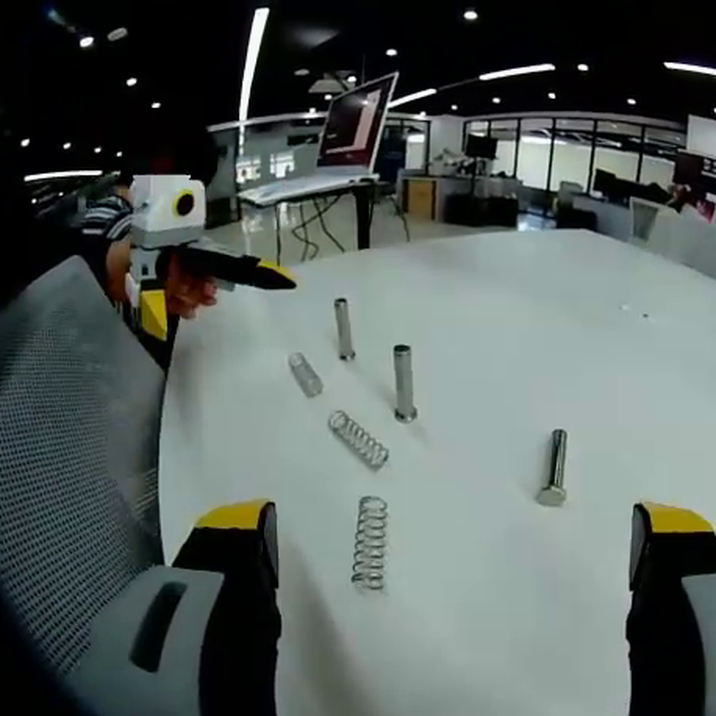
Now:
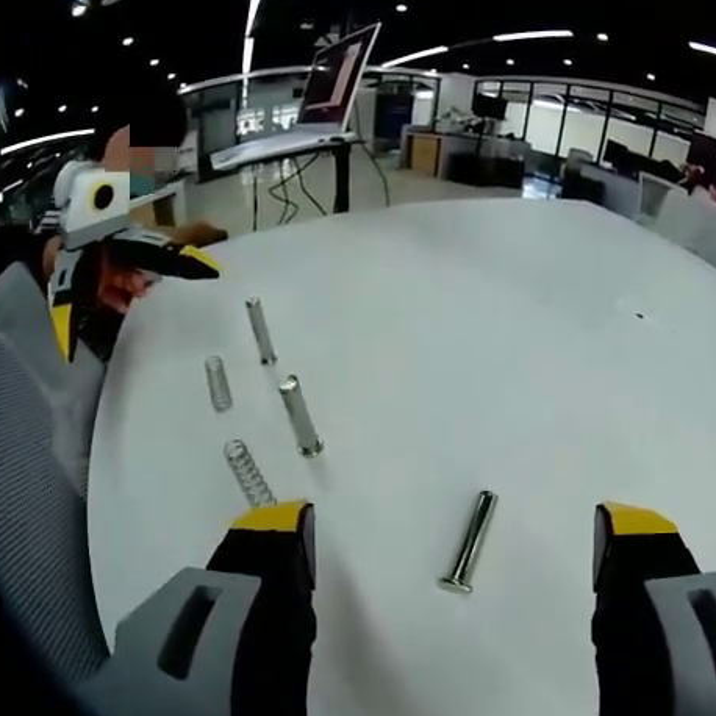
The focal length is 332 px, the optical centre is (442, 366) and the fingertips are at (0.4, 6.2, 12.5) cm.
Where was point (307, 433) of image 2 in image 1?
[408, 401]
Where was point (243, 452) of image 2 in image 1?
[346, 421]
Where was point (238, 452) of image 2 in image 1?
[341, 421]
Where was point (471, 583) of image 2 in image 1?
[564, 488]
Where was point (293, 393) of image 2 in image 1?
[407, 357]
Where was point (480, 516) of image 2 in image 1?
[556, 447]
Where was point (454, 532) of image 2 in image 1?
[539, 459]
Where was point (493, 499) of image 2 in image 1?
[563, 433]
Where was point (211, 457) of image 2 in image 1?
[308, 432]
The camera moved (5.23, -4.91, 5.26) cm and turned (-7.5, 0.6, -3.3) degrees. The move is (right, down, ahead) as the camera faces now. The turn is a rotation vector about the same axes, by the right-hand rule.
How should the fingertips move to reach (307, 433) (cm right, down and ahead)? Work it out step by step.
In image 1: (408, 401)
Lens distortion: too large to triangulate
Depth by eye ≈ 17.9 cm
Right of the camera ≈ -7.9 cm
Down from the camera ≈ 3.9 cm
Offset = (right, down, depth) − fingertips = (-7.9, 3.9, 17.9) − (0.4, 6.2, 12.5) = (-8.3, -2.3, 5.4) cm
If I closed now, would that point be between the fingertips? no
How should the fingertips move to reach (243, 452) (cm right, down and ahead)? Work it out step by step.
In image 1: (346, 421)
Lens distortion: too large to triangulate
Depth by eye ≈ 18.3 cm
Right of the camera ≈ -13.0 cm
Down from the camera ≈ 5.6 cm
Offset = (right, down, depth) − fingertips = (-13.0, 5.6, 18.3) − (0.4, 6.2, 12.5) = (-13.4, -0.6, 5.8) cm
If I closed now, would that point be between the fingertips? no
